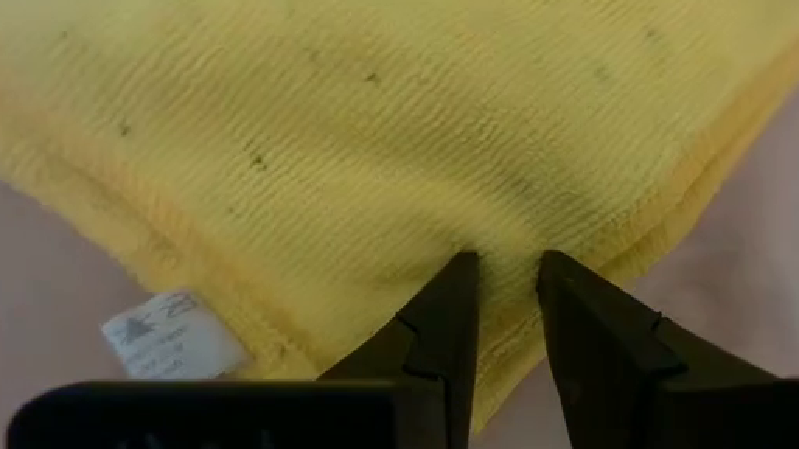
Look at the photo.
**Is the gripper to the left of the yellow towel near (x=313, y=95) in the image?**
No.

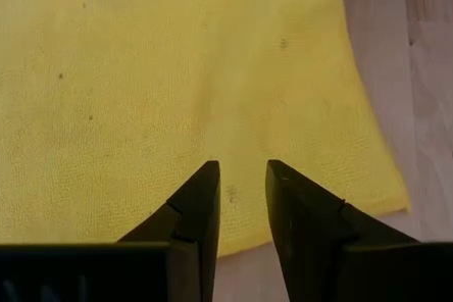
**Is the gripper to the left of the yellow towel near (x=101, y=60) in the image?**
No.

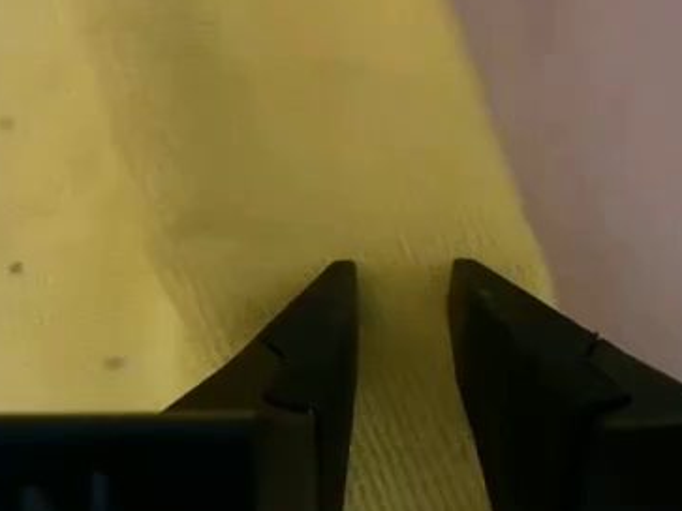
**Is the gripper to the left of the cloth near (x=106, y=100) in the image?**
No.

